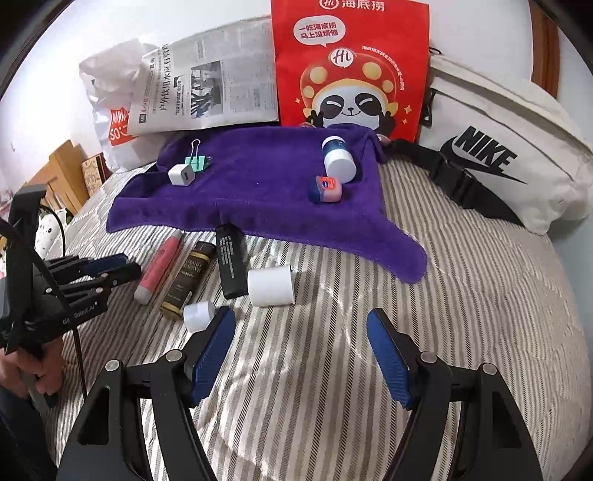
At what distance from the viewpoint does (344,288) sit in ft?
0.582

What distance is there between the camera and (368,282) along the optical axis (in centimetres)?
17.9

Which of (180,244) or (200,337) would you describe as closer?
(200,337)

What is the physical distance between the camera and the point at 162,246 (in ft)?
0.672

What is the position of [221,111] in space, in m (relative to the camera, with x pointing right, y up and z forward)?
(-0.134, 0.235, 0.317)

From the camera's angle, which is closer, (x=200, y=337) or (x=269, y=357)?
(x=200, y=337)

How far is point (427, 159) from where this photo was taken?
0.291 m

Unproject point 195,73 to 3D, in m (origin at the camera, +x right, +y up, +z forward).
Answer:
(-0.183, 0.307, 0.272)

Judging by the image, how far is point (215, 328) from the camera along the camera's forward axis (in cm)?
8.8

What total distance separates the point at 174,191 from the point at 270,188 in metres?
0.146

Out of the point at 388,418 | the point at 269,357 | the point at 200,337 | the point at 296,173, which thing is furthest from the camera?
the point at 296,173

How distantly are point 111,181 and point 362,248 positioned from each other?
1.797 feet

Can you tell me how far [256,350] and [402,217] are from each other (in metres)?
0.196

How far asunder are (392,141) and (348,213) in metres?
0.221

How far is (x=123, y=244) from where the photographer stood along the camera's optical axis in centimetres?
22.9

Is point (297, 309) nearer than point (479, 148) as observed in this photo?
Yes

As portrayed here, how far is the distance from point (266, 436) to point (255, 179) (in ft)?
0.909

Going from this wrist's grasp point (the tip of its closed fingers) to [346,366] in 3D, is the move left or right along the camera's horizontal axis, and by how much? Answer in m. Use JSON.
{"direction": "right", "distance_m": 0.029}

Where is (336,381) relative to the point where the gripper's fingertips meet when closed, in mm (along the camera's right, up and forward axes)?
(22, -49, 1)

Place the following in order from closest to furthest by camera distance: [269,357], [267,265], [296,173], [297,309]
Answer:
[269,357] → [297,309] → [267,265] → [296,173]

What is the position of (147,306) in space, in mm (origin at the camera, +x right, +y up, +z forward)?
(-143, -52, 172)

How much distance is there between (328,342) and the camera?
0.491ft

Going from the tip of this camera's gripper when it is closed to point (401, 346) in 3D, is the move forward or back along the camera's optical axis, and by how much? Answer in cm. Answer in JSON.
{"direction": "back", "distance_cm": 5.1}

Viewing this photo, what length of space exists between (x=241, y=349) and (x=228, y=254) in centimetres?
8.4

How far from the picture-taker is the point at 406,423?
104mm

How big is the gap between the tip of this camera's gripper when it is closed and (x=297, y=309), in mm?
40

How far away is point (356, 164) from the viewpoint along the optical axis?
0.289 metres
